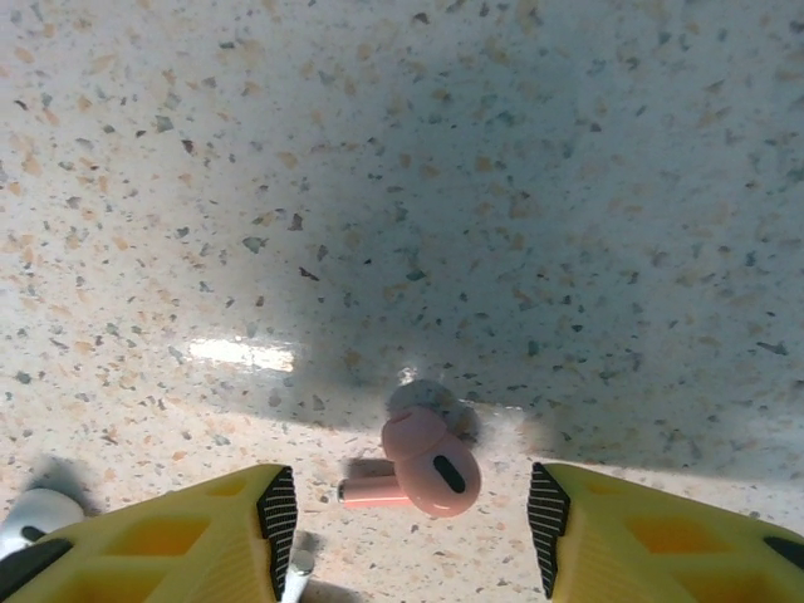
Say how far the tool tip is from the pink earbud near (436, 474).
about 0.6 cm
